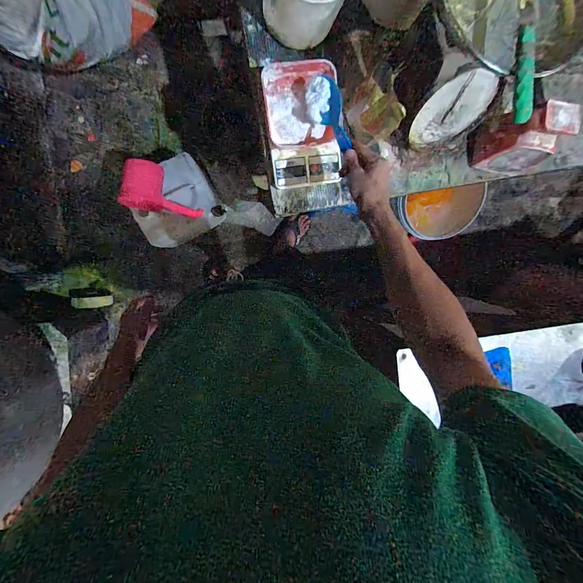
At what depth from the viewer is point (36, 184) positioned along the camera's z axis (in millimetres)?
1147

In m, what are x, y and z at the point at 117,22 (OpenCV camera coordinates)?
(-0.590, -0.917, 0.973)

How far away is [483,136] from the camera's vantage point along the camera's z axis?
2.130ft

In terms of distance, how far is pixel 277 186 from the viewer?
67.8 centimetres

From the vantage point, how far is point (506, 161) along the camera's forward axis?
682 mm

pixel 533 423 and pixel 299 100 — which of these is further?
pixel 299 100

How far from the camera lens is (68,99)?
1.136m

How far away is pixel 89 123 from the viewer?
3.919ft

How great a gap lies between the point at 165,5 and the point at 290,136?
0.938 meters

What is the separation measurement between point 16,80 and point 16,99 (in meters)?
0.060

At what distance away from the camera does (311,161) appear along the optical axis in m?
0.665

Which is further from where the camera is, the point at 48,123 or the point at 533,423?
the point at 48,123

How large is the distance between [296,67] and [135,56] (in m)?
0.948

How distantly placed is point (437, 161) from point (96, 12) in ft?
3.506

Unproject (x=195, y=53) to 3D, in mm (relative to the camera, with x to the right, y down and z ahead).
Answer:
(-376, -936, 1140)

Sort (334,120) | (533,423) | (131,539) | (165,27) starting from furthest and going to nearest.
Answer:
1. (165,27)
2. (334,120)
3. (131,539)
4. (533,423)

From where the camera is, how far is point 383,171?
47.7cm

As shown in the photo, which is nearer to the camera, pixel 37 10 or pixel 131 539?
pixel 131 539

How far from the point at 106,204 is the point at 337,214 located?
1.158 metres

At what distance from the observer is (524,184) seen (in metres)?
1.352

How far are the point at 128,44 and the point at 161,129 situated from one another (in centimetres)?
30.1

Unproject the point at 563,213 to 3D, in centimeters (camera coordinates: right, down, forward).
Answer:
(130.4, -38.6, 150.2)

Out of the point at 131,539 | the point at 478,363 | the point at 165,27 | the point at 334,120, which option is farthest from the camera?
the point at 165,27
